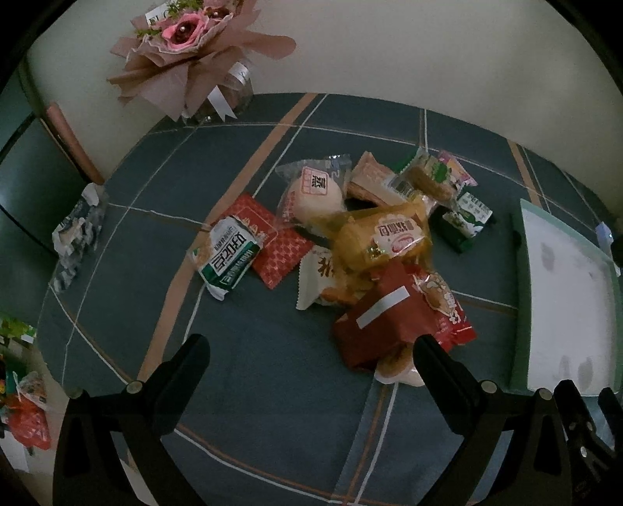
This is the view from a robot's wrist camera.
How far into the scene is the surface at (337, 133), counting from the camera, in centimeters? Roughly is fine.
32 cm

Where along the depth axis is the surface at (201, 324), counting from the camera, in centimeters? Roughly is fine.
20 cm

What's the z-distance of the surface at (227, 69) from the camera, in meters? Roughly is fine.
0.24 m

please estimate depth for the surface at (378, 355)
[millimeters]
154 mm

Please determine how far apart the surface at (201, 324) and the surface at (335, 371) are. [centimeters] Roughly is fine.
13 cm

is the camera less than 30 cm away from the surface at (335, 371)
Yes

